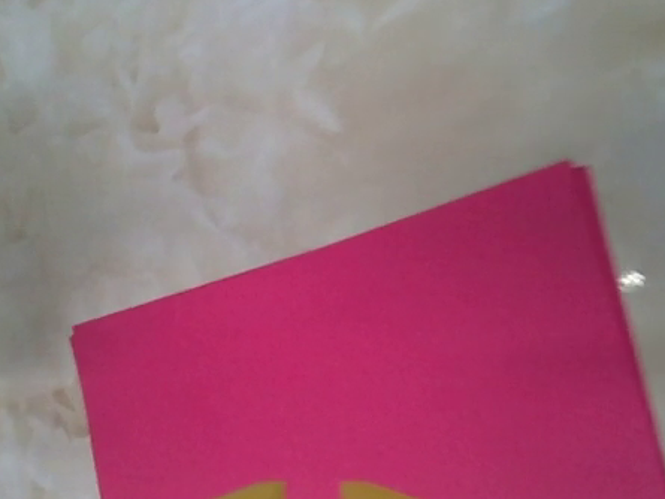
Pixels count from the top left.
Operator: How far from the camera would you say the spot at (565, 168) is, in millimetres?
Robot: About 139 millimetres.
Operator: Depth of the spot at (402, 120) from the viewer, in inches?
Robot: Around 6.2 inches.
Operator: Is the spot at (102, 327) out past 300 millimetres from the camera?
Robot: No
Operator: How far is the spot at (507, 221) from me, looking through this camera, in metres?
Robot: The spot at (507, 221) sits about 0.146 metres away.
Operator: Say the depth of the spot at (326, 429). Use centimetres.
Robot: Around 17.1 centimetres.
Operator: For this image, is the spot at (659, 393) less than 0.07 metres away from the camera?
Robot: No
